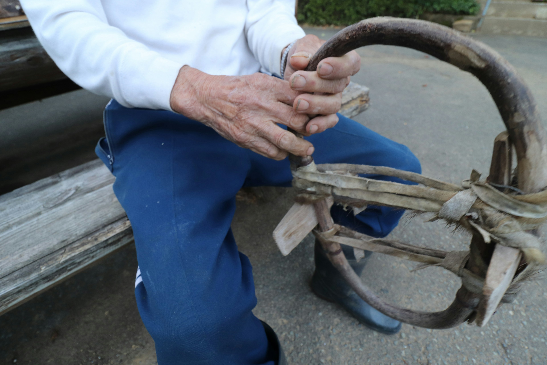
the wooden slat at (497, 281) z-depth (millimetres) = 356
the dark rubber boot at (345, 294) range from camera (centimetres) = 71.1
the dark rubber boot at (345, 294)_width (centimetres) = 11.6
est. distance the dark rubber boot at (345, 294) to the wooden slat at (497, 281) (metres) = 0.382
